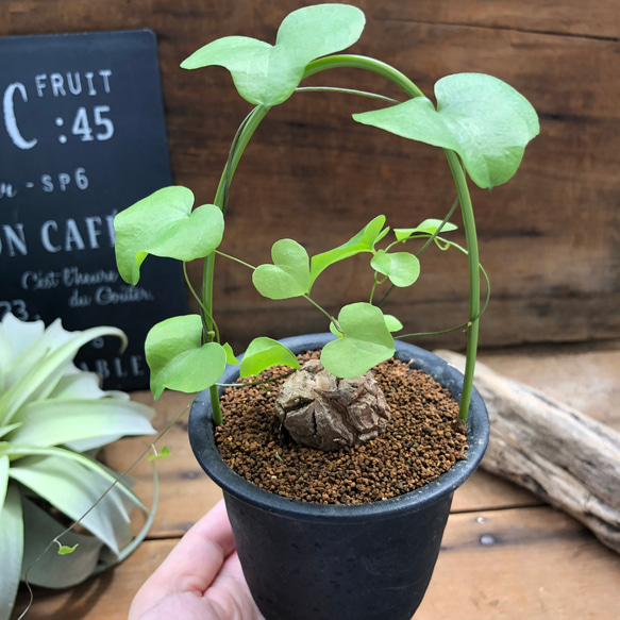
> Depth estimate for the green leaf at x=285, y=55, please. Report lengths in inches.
11.1 inches.
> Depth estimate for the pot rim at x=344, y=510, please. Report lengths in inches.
13.1 inches.
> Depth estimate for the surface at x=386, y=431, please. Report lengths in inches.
14.5 inches.
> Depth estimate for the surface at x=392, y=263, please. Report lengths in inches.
13.6 inches.
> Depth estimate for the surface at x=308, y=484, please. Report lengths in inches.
13.6 inches.
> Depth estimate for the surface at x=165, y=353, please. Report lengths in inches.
13.3 inches.
